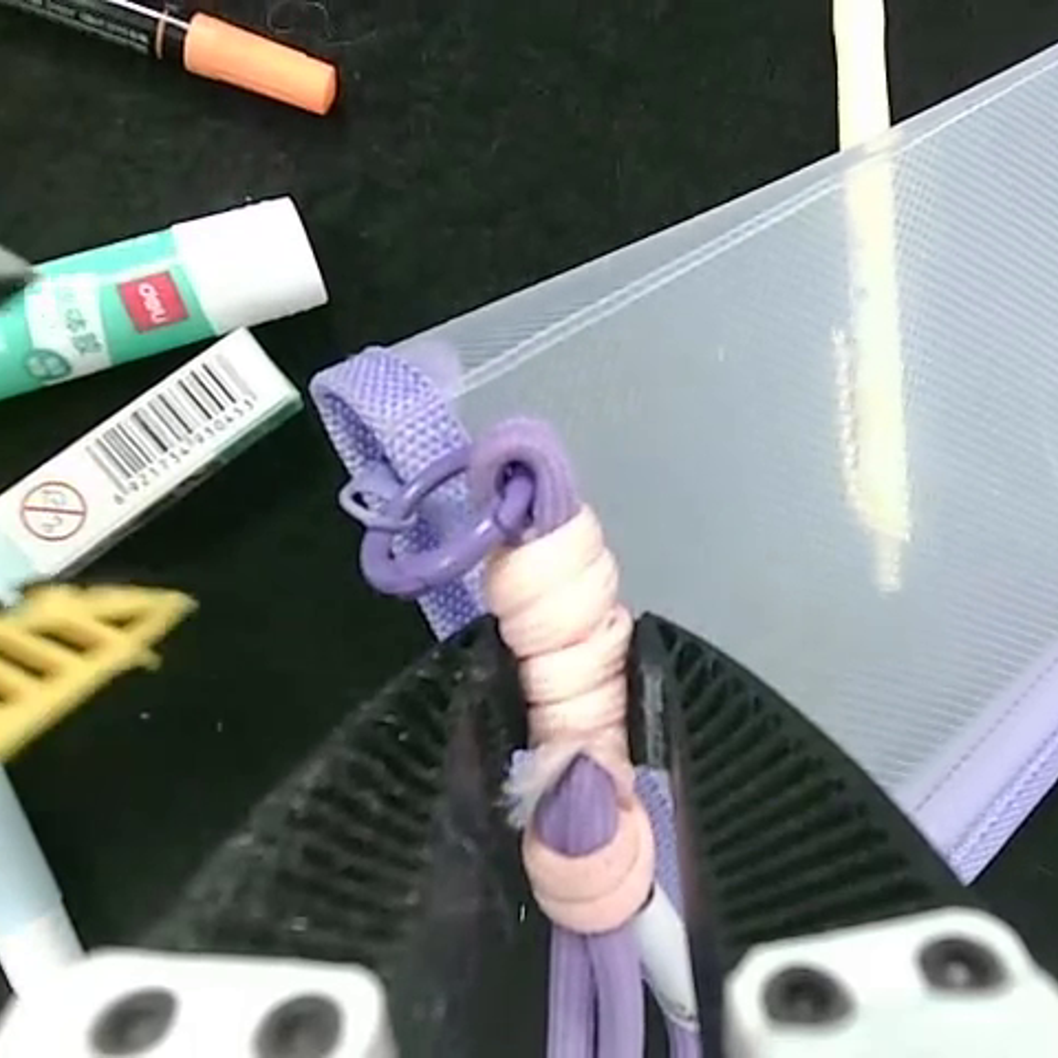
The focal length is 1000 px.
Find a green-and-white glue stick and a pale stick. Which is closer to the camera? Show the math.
Green-and-white glue stick: pixel (128, 309), depth ≈ 17.1 cm
Pale stick: pixel (858, 91), depth ≈ 22.7 cm
Comparison: 17.1 < 22.7
Answer: green-and-white glue stick
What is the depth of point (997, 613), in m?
0.230
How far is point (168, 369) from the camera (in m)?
0.183
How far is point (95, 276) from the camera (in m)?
0.168
